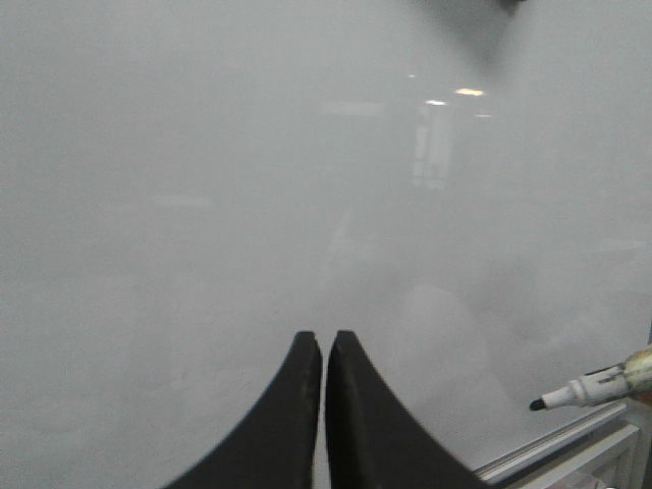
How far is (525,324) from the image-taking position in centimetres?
37.4

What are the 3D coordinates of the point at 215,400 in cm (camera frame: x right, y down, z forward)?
(-4.9, 7.8, 22.3)

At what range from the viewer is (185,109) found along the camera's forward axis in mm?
204

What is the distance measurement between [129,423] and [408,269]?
0.160 meters

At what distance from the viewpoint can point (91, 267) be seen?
18.9 cm

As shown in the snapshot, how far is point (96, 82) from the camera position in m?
0.184

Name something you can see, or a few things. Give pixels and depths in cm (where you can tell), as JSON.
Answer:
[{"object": "marker", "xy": [586, 389]}, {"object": "whiteboard", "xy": [204, 204], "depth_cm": 21.2}]

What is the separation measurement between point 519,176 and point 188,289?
0.238 meters

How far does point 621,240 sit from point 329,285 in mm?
345

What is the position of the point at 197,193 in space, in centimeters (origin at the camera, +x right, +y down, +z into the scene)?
(-5.4, -1.3, 21.0)

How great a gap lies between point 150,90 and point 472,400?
286mm

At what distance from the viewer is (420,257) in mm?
291

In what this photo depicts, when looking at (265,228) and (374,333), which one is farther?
(374,333)

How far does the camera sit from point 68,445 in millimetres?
190

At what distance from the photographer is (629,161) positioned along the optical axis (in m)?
0.451

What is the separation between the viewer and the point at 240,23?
213 millimetres

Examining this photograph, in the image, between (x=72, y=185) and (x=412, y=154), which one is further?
(x=412, y=154)
